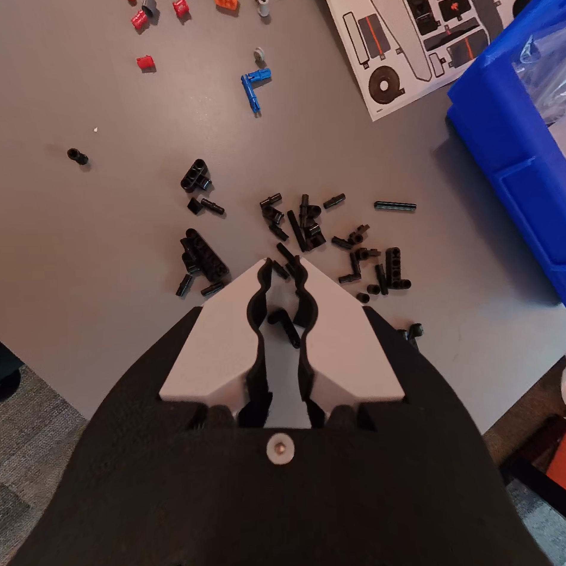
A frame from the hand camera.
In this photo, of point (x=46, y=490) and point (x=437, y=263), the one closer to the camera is point (x=437, y=263).
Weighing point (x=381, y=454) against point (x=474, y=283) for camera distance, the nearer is point (x=381, y=454).
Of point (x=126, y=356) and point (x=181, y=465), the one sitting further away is point (x=126, y=356).
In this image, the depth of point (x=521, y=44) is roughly 5.2 inches.
